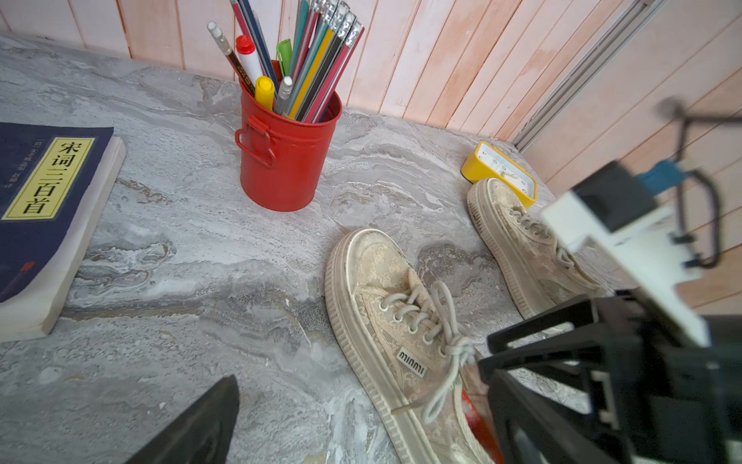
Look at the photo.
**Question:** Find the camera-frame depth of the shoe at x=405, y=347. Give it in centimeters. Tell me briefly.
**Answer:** 21.2 cm or so.

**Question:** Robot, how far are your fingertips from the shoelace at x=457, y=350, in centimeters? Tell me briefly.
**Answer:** About 11.2 cm.

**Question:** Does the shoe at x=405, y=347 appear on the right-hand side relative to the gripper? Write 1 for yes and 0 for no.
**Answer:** 1

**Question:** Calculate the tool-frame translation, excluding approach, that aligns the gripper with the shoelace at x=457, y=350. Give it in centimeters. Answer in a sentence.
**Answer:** You'd move 6.6 cm to the right and 6.1 cm down.

